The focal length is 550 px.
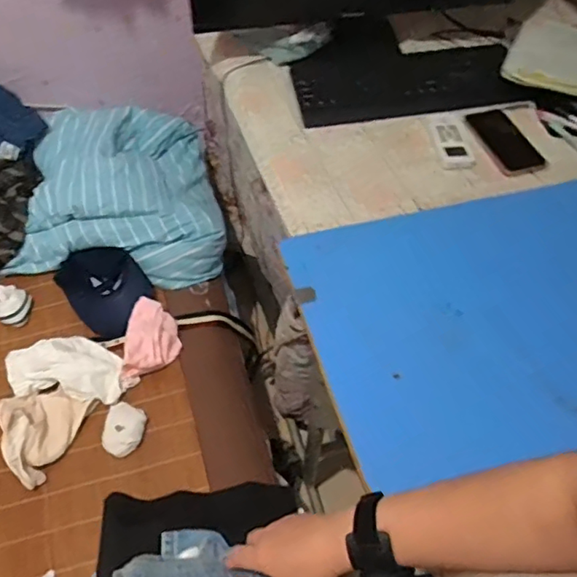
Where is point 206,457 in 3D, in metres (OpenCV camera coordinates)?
(-0.152, 0.309, 0.994)

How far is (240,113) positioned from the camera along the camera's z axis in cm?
109.3

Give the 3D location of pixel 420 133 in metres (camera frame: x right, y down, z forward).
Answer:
(0.233, -0.280, 1.030)

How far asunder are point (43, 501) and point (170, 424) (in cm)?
25.6

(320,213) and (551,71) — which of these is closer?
(320,213)

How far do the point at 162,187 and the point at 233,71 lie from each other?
0.299m

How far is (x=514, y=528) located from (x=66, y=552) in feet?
2.499

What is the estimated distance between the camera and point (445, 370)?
925 mm

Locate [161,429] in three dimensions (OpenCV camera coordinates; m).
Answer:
(-0.241, 0.266, 1.015)

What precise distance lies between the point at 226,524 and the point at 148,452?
37.1 centimetres

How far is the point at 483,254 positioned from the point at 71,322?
82.6 cm

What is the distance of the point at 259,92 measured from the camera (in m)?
1.112

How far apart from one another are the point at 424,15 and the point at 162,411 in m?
1.009

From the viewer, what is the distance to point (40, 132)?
4.152 ft

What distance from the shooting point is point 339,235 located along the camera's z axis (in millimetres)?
864

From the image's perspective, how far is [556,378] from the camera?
0.873 metres

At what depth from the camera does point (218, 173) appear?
5.347 feet

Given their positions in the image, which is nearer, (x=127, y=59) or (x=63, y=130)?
(x=63, y=130)

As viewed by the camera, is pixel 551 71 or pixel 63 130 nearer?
pixel 551 71

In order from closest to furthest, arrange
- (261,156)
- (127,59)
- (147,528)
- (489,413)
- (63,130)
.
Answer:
(147,528), (489,413), (261,156), (63,130), (127,59)

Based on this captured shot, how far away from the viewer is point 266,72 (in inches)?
44.89

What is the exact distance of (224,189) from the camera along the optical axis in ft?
5.414

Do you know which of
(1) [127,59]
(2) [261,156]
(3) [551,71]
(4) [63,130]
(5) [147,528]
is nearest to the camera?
(5) [147,528]
